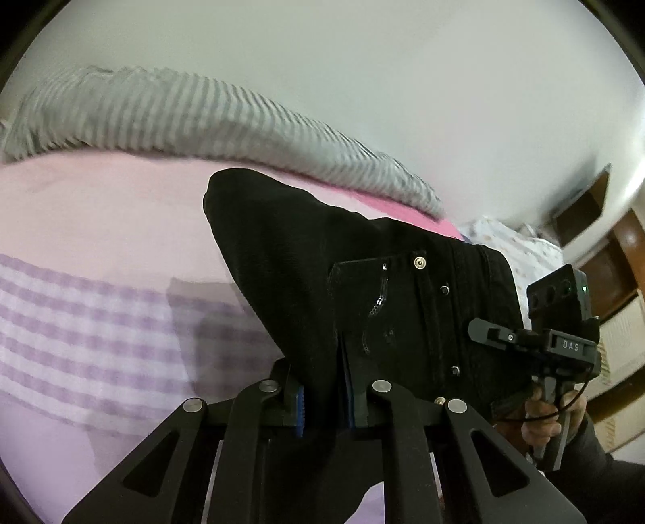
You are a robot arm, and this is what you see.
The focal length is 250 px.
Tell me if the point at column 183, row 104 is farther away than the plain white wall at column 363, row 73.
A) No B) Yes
A
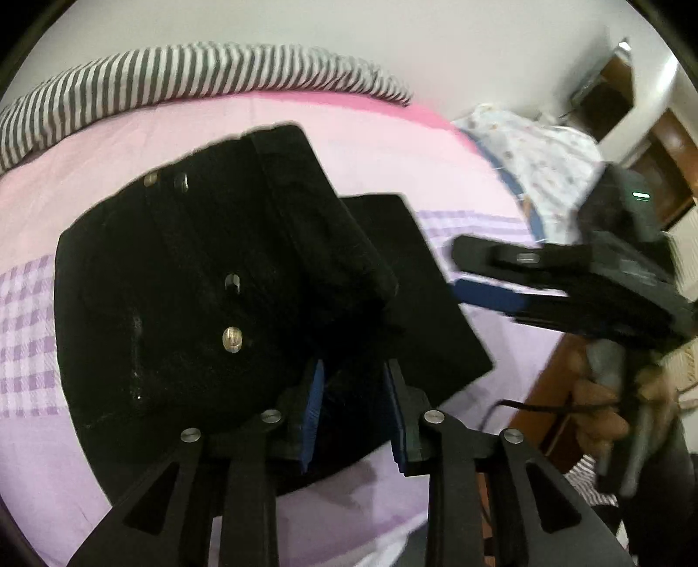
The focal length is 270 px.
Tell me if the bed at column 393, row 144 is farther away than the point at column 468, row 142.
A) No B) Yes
A
